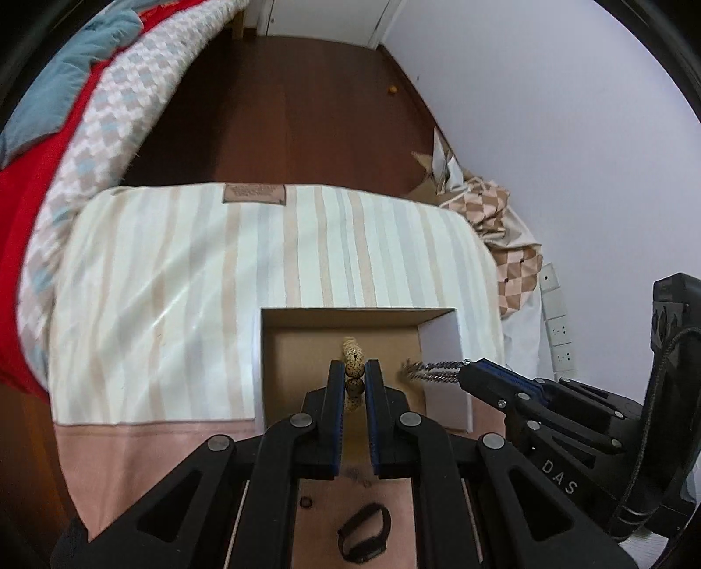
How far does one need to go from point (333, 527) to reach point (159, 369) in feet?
0.78

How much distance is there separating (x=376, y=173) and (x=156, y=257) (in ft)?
3.07

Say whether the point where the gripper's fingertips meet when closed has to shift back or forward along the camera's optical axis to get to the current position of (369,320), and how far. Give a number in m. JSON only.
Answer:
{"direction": "forward", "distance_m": 0.122}

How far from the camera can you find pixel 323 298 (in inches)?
10.85

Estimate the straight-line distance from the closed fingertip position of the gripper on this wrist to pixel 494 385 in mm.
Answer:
83

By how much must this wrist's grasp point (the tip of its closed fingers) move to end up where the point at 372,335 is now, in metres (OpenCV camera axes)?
(0.021, 0.006, 0.148)

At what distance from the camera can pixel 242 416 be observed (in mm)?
216

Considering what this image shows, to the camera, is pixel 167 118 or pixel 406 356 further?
pixel 167 118

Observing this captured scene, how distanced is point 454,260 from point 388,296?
117 millimetres

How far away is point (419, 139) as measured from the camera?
1.16m

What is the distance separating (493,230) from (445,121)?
78.5 centimetres

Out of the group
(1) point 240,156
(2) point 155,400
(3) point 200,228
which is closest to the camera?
(2) point 155,400

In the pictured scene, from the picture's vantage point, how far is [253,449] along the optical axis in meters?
0.06

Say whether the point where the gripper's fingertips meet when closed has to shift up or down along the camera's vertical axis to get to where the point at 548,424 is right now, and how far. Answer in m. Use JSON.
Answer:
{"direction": "down", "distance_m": 0.024}

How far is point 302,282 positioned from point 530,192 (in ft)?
2.86

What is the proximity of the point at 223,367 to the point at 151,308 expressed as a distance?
0.10m

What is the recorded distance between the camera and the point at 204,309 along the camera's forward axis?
0.23 metres

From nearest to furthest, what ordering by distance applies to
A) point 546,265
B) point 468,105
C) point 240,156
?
point 546,265 → point 240,156 → point 468,105

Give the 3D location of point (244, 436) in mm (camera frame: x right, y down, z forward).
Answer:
(-101, 129, 211)

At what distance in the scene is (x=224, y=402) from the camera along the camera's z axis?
21.4 cm

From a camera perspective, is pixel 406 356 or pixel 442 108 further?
pixel 442 108

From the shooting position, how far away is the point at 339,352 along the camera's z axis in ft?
0.86

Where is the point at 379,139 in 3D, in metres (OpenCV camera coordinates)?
(0.118, -0.707, 1.058)

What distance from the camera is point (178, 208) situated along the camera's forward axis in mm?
248

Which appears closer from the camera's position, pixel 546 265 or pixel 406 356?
pixel 406 356

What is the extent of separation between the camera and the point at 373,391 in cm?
9.3

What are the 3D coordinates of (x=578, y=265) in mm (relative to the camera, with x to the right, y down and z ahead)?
(678, -96, 593)
